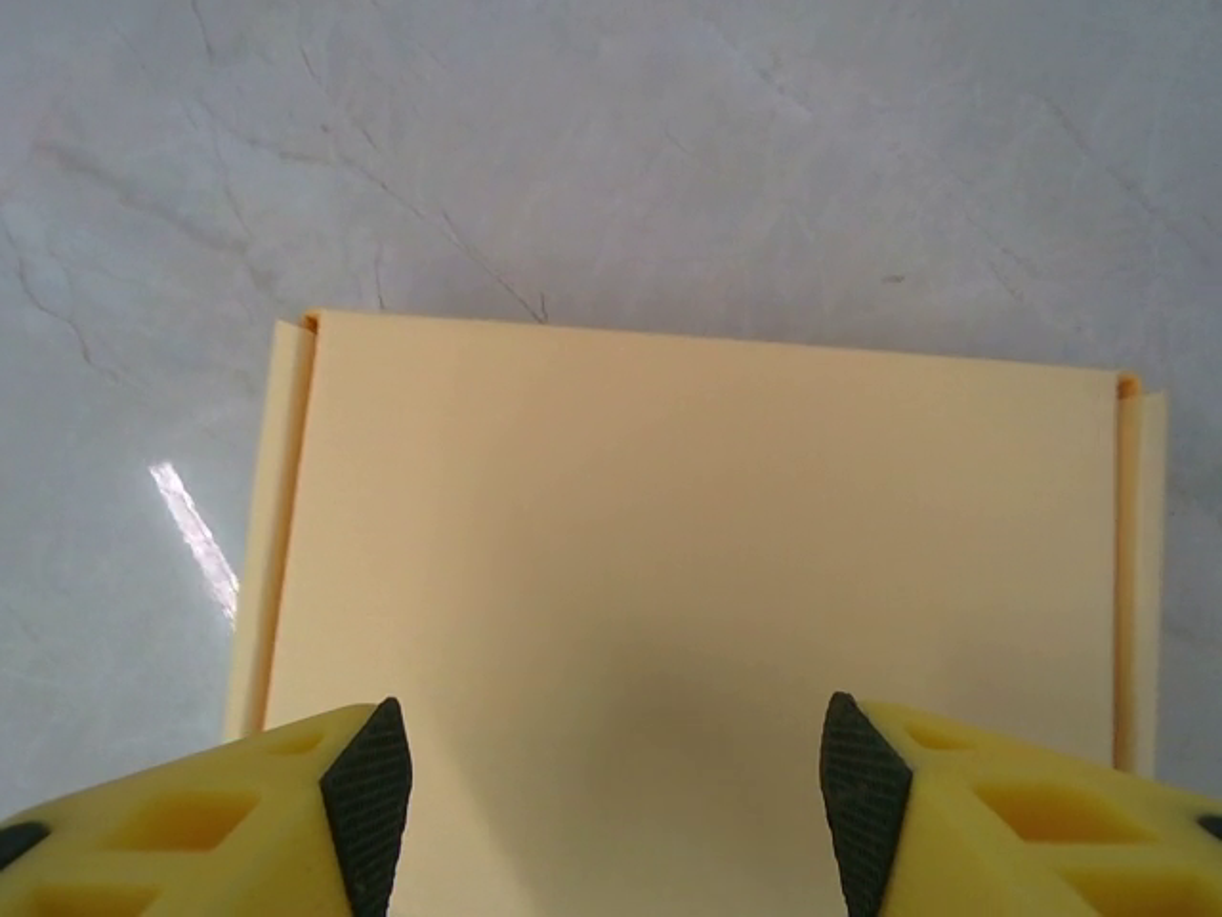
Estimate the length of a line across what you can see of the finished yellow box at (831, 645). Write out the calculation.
Actual size ~ 15.3 cm
Edges: (241, 604), (1155, 668)
Size in the image = sqrt((1155 - 241)**2 + (668 - 604)**2) = 916 px
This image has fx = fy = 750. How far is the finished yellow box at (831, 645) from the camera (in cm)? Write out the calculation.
Depth = focal length * actual size / size in the image = 750 * 15.3 / 916 = 12.5 cm
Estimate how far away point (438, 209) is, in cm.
18.2
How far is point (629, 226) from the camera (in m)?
0.178
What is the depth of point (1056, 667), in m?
0.120
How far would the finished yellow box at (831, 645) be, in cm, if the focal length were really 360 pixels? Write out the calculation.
Depth = focal length * actual size / size in the image = 360 * 15.3 / 916 = 6.0 cm
